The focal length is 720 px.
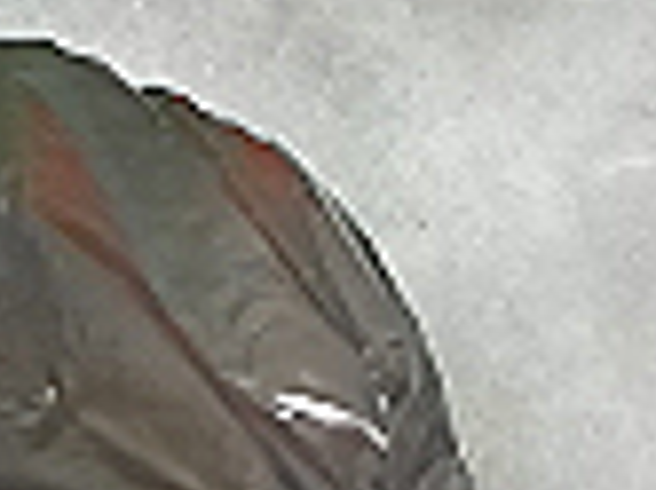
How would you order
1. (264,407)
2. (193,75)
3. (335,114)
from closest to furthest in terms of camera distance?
1. (264,407)
2. (193,75)
3. (335,114)

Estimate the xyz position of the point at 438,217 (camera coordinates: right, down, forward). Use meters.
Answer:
(0.166, -0.042, 1.153)

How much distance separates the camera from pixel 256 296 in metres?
0.175

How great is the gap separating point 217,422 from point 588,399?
1.163 metres

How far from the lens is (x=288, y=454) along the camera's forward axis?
14.6 centimetres

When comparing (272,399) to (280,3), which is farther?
(280,3)

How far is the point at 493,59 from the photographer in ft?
4.453

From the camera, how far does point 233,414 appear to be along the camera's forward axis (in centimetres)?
14.7

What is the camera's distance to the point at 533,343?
1177 millimetres

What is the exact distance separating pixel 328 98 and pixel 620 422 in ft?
2.287

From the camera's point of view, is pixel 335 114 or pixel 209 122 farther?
pixel 335 114

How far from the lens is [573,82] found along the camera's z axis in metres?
1.471

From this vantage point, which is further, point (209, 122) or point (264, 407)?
point (209, 122)

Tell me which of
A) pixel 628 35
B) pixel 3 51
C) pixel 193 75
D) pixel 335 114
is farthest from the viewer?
pixel 628 35

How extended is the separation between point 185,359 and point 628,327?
128.3 centimetres

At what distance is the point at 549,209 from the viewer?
1.306 m

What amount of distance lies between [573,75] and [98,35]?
95.5 centimetres

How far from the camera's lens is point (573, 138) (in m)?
1.413

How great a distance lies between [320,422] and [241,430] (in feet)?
0.057

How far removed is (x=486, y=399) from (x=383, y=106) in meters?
0.471

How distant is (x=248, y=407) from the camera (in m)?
0.150

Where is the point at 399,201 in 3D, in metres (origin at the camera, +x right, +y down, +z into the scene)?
(0.103, -0.065, 1.117)

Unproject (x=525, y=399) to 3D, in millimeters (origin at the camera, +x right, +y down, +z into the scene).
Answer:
(290, 232, 1132)
